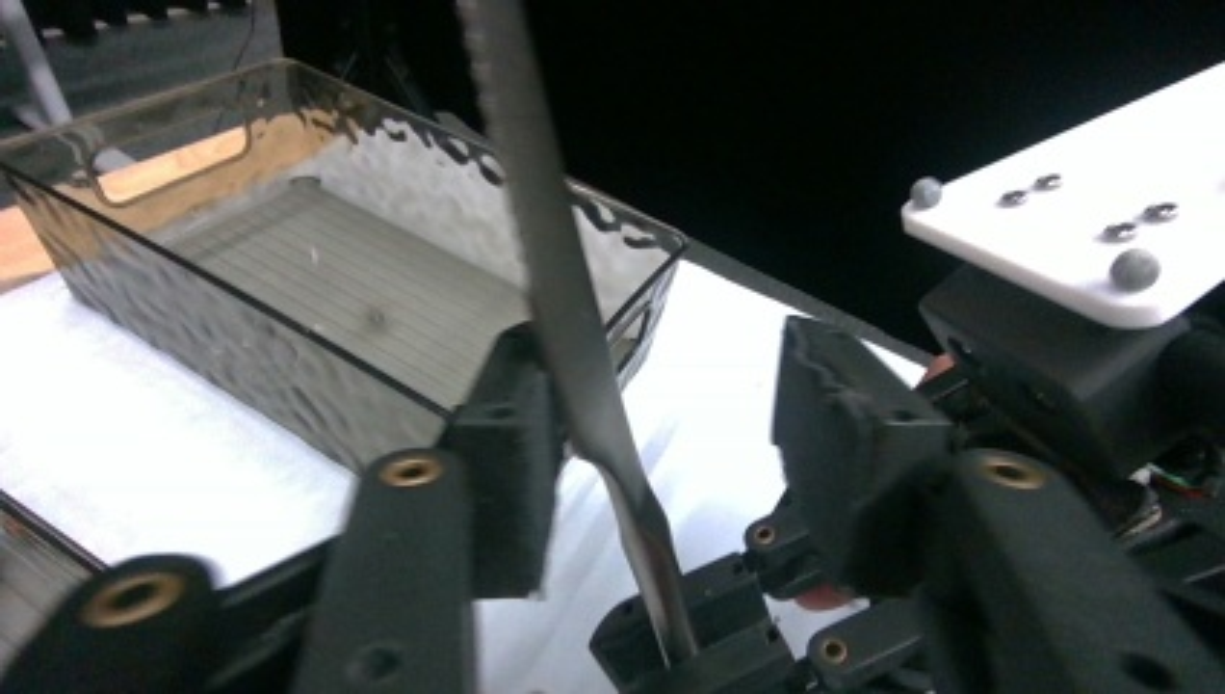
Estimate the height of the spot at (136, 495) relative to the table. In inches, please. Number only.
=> 0.0
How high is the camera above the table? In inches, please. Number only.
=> 9.4
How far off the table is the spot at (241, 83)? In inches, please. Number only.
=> 2.9
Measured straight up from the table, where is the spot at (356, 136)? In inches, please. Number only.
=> 1.9
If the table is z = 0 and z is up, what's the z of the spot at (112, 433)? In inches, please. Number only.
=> 0.0
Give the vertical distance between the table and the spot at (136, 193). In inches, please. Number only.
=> 1.3
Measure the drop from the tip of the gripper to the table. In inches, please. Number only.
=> 6.2
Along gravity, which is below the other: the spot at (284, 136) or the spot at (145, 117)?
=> spot at (284, 136)
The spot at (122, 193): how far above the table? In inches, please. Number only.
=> 1.5
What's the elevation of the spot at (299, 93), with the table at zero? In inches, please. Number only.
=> 2.4
